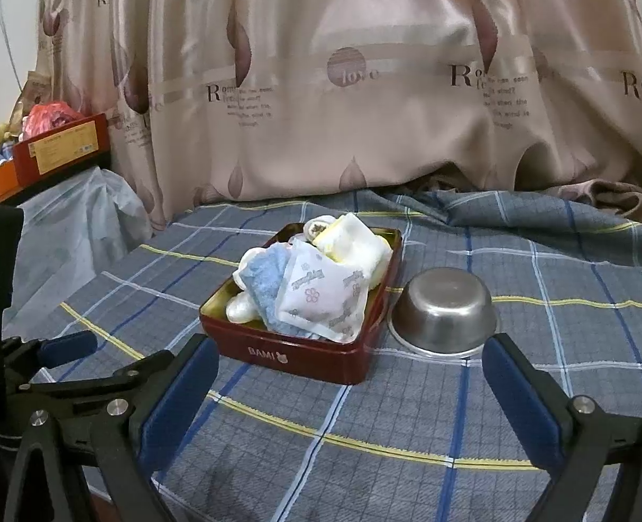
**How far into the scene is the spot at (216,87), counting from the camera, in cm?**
About 64.6 cm.

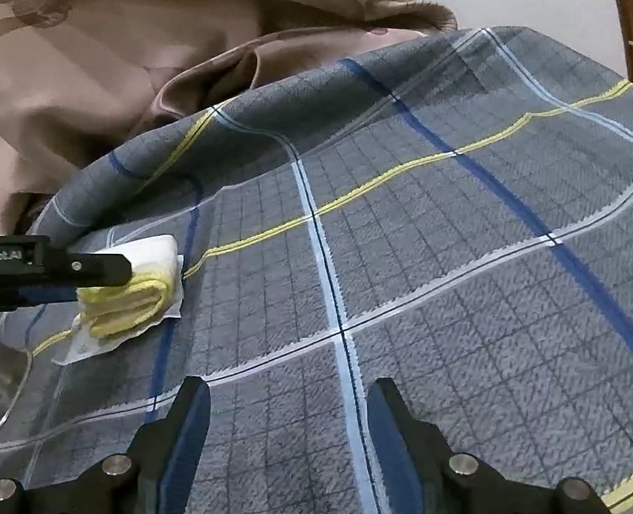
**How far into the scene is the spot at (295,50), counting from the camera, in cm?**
About 35.8 cm.

